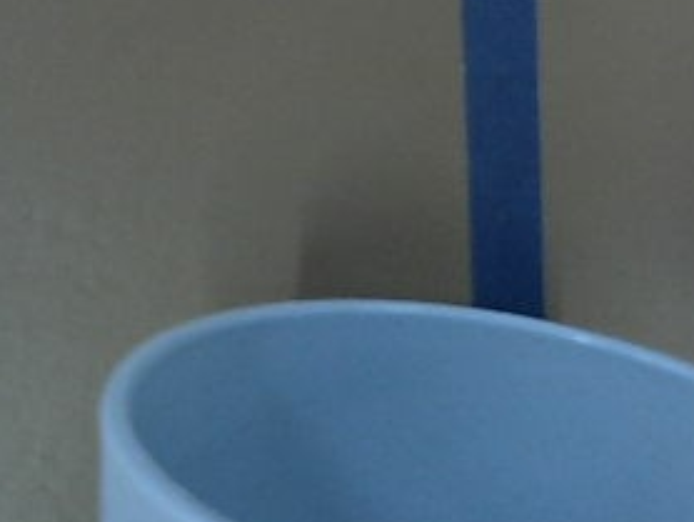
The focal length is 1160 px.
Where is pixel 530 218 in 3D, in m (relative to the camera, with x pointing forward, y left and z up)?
(0.163, -0.026, 0.006)

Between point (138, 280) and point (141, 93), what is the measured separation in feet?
0.09

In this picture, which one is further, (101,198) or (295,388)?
(101,198)

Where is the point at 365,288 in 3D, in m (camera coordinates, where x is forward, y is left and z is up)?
(0.164, -0.003, -0.004)

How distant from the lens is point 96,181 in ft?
0.53

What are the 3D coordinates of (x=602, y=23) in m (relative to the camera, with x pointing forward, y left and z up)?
(0.159, -0.035, 0.032)

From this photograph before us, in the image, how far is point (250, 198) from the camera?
161 millimetres

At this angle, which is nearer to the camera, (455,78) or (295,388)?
(295,388)

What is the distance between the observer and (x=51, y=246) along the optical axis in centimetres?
16.2

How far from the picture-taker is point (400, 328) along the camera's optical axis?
0.15m

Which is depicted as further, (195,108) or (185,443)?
(195,108)

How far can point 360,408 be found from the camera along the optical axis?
14.0 cm

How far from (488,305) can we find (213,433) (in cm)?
4.8

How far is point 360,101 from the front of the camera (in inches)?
6.29

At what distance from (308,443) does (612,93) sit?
0.07 metres

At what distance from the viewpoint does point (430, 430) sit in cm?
14.1

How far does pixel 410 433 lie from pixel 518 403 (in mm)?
14

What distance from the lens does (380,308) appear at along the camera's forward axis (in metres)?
0.15

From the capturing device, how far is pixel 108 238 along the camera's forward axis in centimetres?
16.2

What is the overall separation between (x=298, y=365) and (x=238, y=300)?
26 mm
